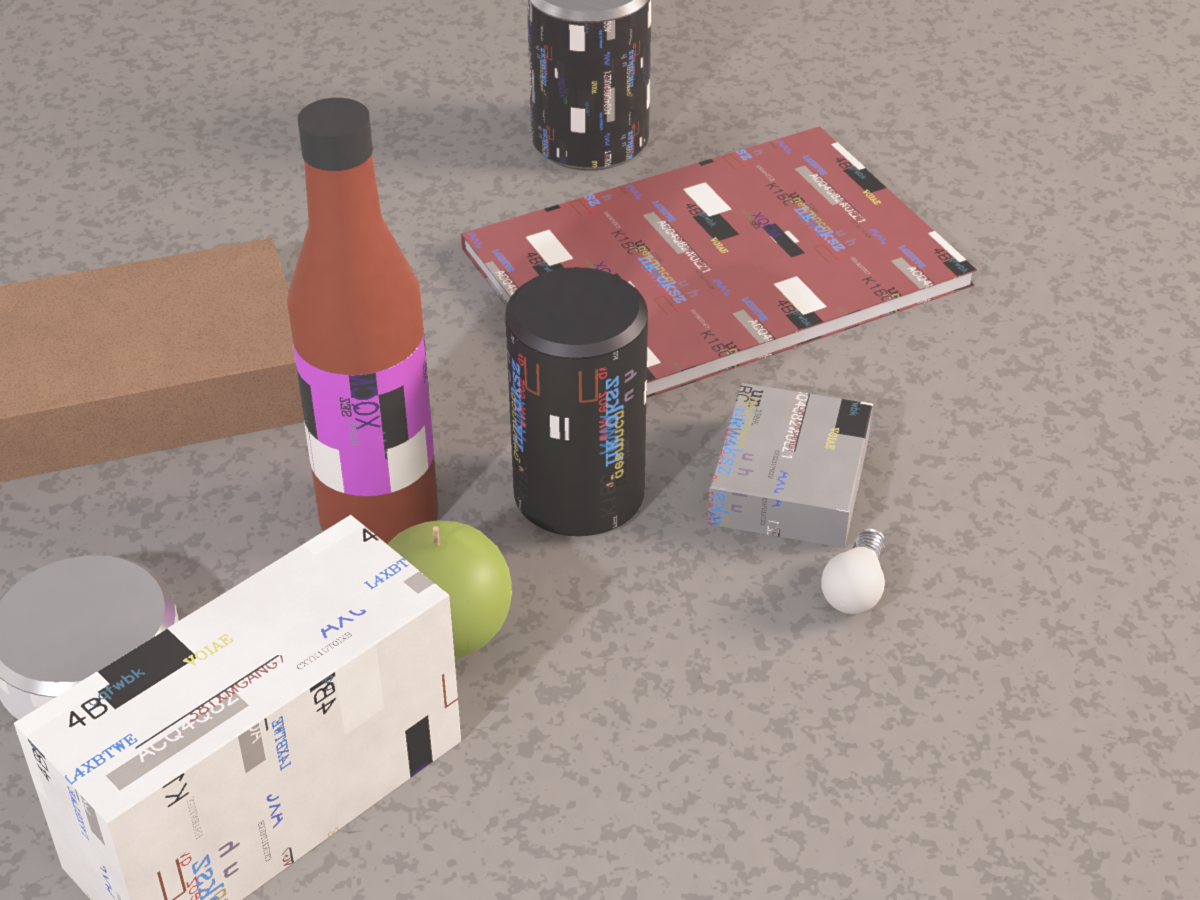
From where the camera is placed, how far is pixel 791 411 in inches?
37.73

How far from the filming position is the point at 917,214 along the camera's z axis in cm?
112.9

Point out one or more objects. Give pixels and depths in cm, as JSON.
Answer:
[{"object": "bulb", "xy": [856, 575], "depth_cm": 87.2}]

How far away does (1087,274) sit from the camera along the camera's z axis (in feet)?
3.561

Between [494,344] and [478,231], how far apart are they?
0.091 m

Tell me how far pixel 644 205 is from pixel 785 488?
0.266m

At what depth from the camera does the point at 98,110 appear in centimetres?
121.6

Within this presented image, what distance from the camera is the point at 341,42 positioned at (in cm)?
127.8

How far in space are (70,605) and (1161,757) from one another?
49.0 cm

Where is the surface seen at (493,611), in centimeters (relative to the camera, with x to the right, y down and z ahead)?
(-4.8, 7.2, 84.4)

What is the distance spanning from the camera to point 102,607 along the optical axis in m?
0.848

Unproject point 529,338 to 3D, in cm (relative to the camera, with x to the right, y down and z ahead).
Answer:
(-3.2, -5.1, 85.3)

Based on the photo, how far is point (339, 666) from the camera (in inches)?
29.21

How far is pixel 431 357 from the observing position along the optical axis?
103.2 centimetres

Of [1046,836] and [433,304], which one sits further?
[433,304]

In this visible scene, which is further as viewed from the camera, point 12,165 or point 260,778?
point 12,165

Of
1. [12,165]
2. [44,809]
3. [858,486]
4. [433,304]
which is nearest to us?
[44,809]

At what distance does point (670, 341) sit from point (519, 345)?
0.181 m
